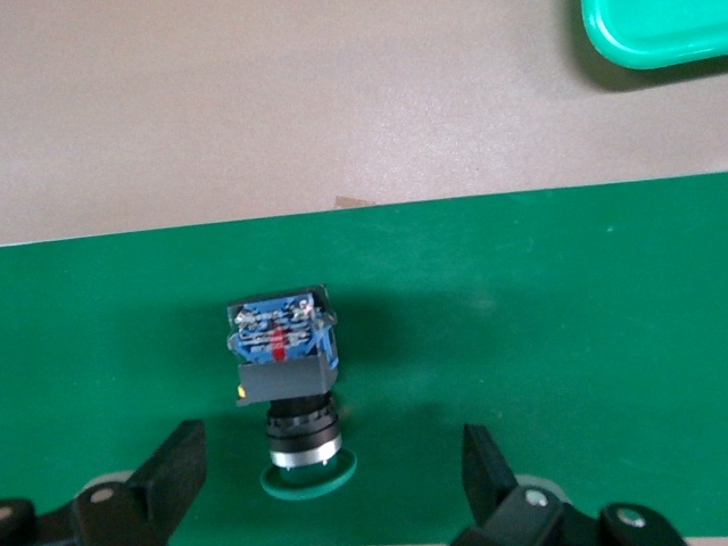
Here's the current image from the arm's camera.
how far from the green tray located at (635, 33) are the gripper tips right now
Use inches. Tell me briefly. Approximately 9.7 in.
